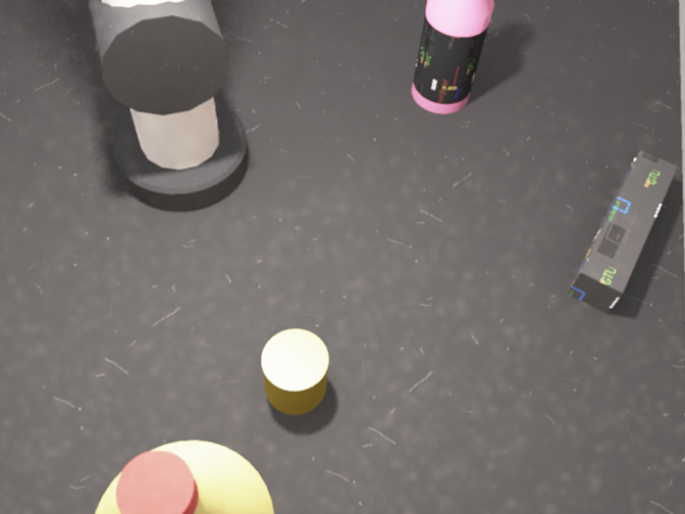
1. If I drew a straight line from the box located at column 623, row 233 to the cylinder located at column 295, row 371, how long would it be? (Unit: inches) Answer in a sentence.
The direct distance between the box located at column 623, row 233 and the cylinder located at column 295, row 371 works out to 14.0 in.
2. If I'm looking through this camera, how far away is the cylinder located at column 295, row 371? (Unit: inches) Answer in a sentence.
The cylinder located at column 295, row 371 lies at roughly 22.6 in from the camera.
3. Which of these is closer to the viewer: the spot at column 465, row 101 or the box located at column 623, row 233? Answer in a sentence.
Between the spot at column 465, row 101 and the box located at column 623, row 233, the one closer to the camera is the box located at column 623, row 233.
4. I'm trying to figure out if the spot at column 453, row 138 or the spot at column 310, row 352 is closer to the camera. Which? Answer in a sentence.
Between the spot at column 453, row 138 and the spot at column 310, row 352, the lens is nearest to the spot at column 310, row 352.
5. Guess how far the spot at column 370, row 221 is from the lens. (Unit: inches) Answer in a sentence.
The range from the camera to the spot at column 370, row 221 is 28.7 in.
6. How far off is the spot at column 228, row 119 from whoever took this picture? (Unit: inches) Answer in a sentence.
The estimated depth of the spot at column 228, row 119 from the camera is 29.5 in.
